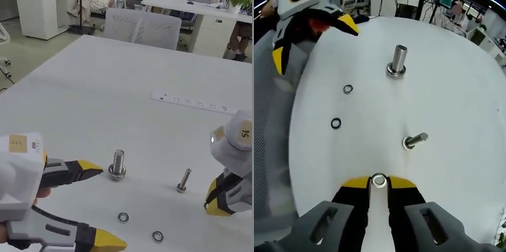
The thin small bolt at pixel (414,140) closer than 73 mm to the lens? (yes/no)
No

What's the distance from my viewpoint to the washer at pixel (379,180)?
123 mm

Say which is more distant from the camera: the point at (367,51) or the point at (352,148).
The point at (367,51)

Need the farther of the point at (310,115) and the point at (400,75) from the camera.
The point at (400,75)

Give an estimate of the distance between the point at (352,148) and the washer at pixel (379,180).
63 mm

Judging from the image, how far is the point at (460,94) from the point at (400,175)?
222 mm

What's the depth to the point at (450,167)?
159 mm

